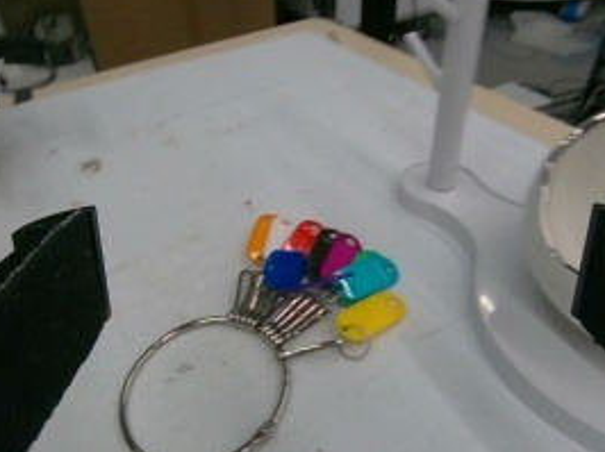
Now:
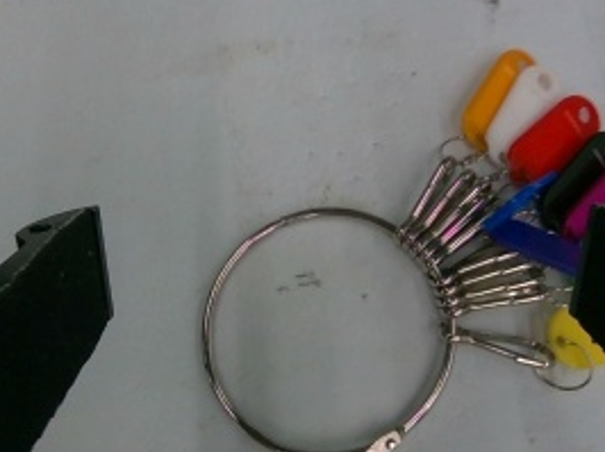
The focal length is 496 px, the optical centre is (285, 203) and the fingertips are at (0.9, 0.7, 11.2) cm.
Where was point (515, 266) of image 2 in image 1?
[303, 302]
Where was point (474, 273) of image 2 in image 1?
[282, 318]
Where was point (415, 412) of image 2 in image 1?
[278, 409]
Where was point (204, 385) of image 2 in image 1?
out of view
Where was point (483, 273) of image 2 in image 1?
[287, 315]
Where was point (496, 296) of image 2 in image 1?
[299, 322]
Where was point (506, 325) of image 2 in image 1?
[315, 339]
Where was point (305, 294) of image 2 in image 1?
[186, 376]
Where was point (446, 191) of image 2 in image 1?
[253, 287]
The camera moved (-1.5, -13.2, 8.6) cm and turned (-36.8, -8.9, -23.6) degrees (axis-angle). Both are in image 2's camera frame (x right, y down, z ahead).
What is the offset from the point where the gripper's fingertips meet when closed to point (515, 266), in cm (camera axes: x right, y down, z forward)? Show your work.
Match in image 1: (303, 302)
Lens distortion: small
Without the rotation = (303, 302) rotated by (36.8, 8.9, 23.6) degrees = (412, -8)
Shift in y = -8 − 266 = -274 px
Pixels from centre = -8 − 203 = -211 px
Depth = (focal length × move down − pixels from centre × move ahead) ÷ shift = (496 × (-13.2) − (-211) × 8.6) ÷ (-274) = (-6547.2 − (-1814.6)) ÷ (-274) = -4732.6 ÷ (-274) = 17.3 cm
Right of the camera = (x − centre x) × depth ÷ focal length = (515 − 285) × 17.3 ÷ 496 = 8.0 cm
Down from the camera = (y − centre y) × depth ÷ focal length = (266 − 203) × 17.3 ÷ 496 = 2.2 cm
From the fingertips = (right, down, depth) − fingertips = (8.0, 2.2, 17.3) − (0.9, 0.7, 11.2) = (7.1, 1.5, 6.1) cm
Would the fingertips close on that exact spot? no
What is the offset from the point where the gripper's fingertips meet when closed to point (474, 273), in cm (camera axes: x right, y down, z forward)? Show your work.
Match in image 1: (282, 318)
Lens distortion: small
Without the rotation = (282, 318) rotated by (36.8, 8.9, 23.6) degrees = (383, -1)
Shift in y = -1 − 273 = -274 px
Pixels from centre = -1 − 203 = -204 px
Depth = (focal length × move down − pixels from centre × move ahead) ÷ shift = (496 × (-13.2) − (-204) × 8.6) ÷ (-274) = (-6547.2 − (-1754.4)) ÷ (-274) = -4792.8 ÷ (-274) = 17.5 cm
Right of the camera = (x − centre x) × depth ÷ focal length = (474 − 285) × 17.5 ÷ 496 = 6.7 cm
Down from the camera = (y − centre y) × depth ÷ focal length = (273 − 203) × 17.5 ÷ 496 = 2.5 cm
From the fingertips = (right, down, depth) − fingertips = (6.7, 2.5, 17.5) − (0.9, 0.7, 11.2) = (5.8, 1.8, 6.3) cm
Would the fingertips close on that exact spot? no
